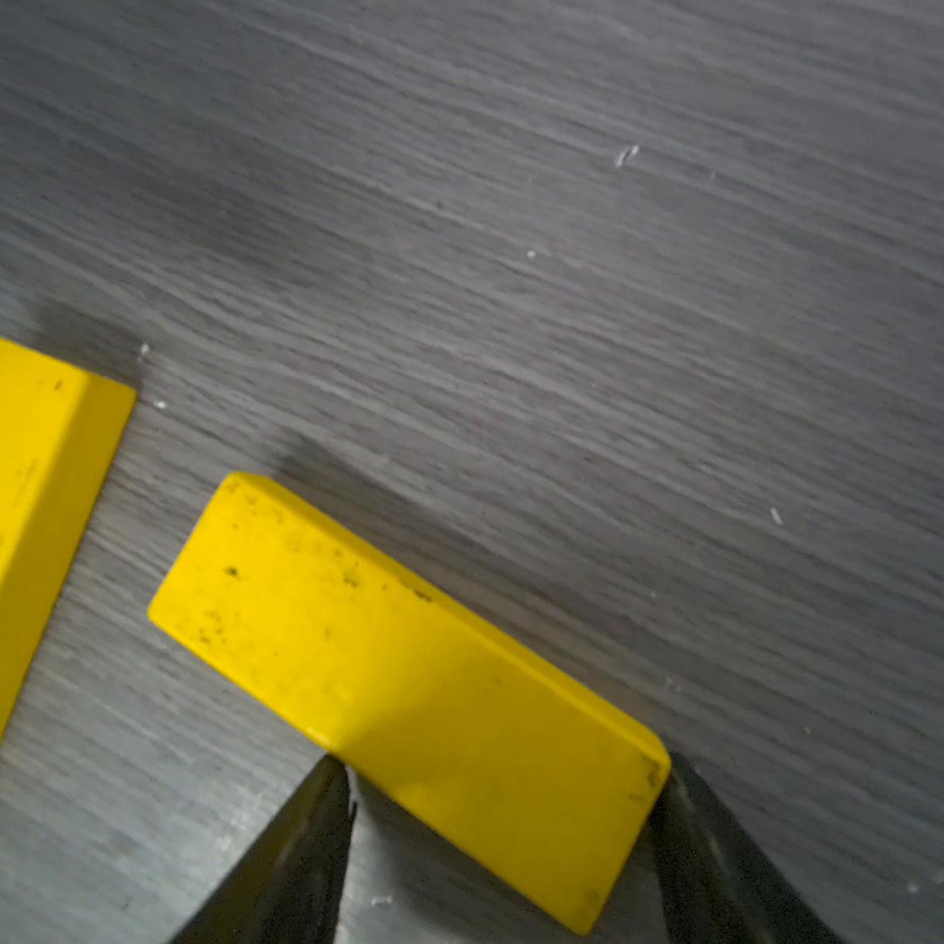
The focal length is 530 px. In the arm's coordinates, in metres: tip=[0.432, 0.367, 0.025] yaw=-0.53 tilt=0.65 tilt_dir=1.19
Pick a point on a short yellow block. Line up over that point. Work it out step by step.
Short yellow block: pixel (403, 687)
Where the gripper would land: (517, 776)
Error right in the picture ≈ -0.019 m
Error up in the picture ≈ 0.016 m
Picture right, in the arm's axes = (cos(yaw), sin(yaw)) = (cos(-0.53), sin(-0.53)) = (0.863, -0.506)
Picture up, in the arm's axes = (-sin(yaw), cos(yaw)) = (0.506, 0.863)
Move = error right · picture right + error up · picture up = -0.019 · (0.863, -0.506) + 0.016 · (0.506, 0.863) = (-0.008, 0.023) m
Target = tip + move = (0.432, 0.367) + (-0.008, 0.023) = (0.424, 0.390) m
Length of the move = √((-0.008)² + 0.023²) = 0.024 m
Lined up already (within 0.02 m)? 0.024 ≥ 0.02, so no
